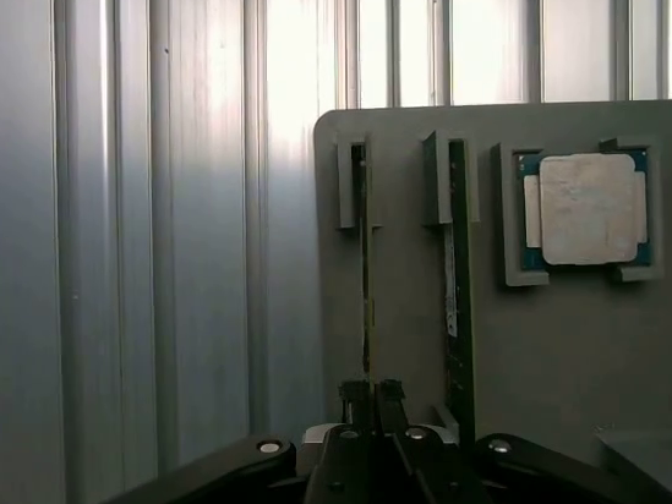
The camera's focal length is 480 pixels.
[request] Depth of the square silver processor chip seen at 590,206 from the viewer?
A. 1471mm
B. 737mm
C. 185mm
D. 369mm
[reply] C
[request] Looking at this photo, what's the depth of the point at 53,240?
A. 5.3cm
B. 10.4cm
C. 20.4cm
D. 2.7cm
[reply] C
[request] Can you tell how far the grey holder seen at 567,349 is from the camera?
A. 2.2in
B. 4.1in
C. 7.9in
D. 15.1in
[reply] C
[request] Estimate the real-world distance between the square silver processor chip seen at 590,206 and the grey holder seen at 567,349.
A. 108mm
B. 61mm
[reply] B
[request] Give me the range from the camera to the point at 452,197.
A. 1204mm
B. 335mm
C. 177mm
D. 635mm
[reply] C
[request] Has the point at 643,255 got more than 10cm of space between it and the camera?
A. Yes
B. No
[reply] A
